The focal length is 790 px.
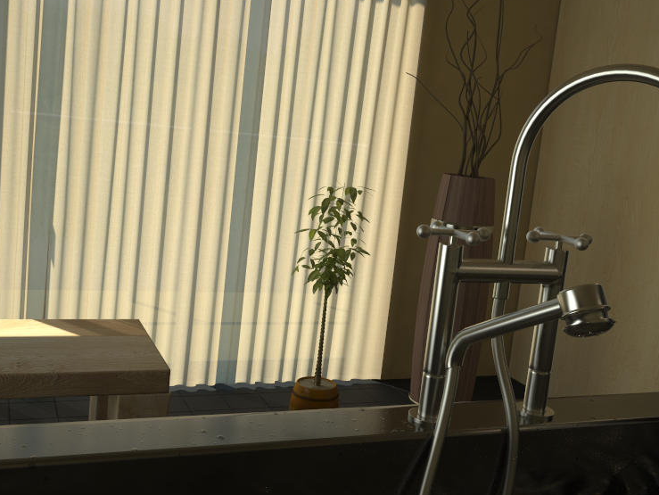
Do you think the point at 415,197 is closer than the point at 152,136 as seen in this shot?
No

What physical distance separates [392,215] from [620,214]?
916 millimetres

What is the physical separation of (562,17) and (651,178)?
935mm

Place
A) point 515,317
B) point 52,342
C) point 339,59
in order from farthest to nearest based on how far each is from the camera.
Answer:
point 339,59
point 52,342
point 515,317

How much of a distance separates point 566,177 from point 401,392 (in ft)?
3.87

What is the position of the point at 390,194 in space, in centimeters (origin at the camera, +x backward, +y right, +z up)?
(-333, 26, 22)

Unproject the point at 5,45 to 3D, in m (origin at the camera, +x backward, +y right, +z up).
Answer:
(-2.65, -1.09, 0.68)

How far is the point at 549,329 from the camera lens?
3.42 ft

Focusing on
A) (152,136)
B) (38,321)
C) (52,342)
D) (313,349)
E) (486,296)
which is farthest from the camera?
(313,349)

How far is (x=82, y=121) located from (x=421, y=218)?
1473 millimetres

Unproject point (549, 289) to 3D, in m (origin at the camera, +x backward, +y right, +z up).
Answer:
(-1.03, 0.29, -0.05)

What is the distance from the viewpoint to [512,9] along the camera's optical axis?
344cm

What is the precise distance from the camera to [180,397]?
3060 millimetres

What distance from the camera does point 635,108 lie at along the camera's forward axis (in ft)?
10.2

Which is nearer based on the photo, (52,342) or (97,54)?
(52,342)

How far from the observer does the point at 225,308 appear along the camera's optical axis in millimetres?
3157

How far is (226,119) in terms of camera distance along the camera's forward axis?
3.01m

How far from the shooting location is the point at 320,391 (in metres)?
2.58

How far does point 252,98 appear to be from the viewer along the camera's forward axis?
3039 millimetres

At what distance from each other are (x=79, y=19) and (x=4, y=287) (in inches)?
38.6

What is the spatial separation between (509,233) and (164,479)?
19.8 inches

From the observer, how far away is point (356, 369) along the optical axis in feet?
11.3

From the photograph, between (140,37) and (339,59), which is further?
(339,59)
